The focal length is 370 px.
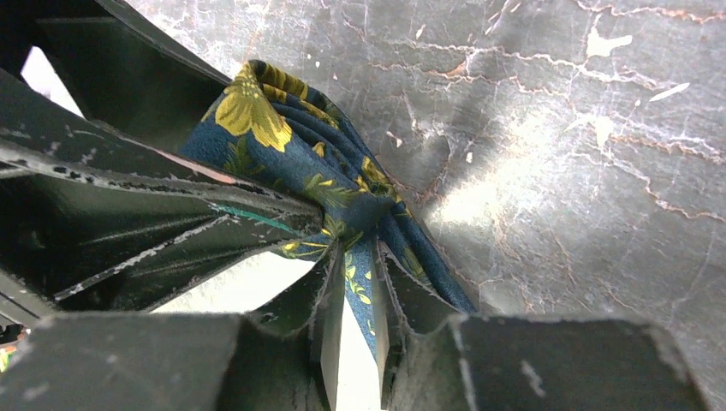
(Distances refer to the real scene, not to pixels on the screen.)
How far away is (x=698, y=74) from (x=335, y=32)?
0.436ft

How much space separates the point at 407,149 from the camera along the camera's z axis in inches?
6.01

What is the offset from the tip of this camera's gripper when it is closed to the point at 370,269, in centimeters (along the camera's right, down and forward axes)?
(0.5, 0.9, 0.3)

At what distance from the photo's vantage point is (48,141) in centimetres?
7.3

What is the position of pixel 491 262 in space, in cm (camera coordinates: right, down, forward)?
(4.8, 2.0, 13.6)

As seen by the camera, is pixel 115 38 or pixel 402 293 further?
pixel 115 38

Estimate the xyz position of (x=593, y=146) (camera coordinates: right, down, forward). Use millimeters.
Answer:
(71, -18, 113)

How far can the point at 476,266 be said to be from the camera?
0.456ft

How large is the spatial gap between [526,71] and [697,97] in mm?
45

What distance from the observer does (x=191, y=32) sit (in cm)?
24.5

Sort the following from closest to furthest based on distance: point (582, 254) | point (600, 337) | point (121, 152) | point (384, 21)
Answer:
point (600, 337) < point (121, 152) < point (582, 254) < point (384, 21)

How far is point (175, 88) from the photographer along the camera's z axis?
0.14 meters

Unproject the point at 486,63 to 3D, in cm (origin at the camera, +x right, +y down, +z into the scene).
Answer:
(4.4, -5.0, 13.0)

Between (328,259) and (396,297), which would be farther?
(328,259)

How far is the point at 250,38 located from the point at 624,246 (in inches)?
7.98

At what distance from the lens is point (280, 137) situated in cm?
11.3

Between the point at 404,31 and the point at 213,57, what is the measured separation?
0.14m

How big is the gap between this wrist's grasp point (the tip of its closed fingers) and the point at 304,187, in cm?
3.9

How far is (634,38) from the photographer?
0.343ft

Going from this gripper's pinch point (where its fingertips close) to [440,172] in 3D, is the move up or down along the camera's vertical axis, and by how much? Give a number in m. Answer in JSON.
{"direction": "up", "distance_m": 0.030}

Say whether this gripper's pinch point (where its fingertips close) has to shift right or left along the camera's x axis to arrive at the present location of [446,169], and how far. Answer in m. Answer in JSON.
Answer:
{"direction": "right", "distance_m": 0.035}

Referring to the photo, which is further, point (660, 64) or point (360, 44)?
point (360, 44)

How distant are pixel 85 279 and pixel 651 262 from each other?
0.16 m

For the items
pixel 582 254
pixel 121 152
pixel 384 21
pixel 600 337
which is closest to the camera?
pixel 600 337

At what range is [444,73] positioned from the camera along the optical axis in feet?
0.46

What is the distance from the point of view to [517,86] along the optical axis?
0.12 meters
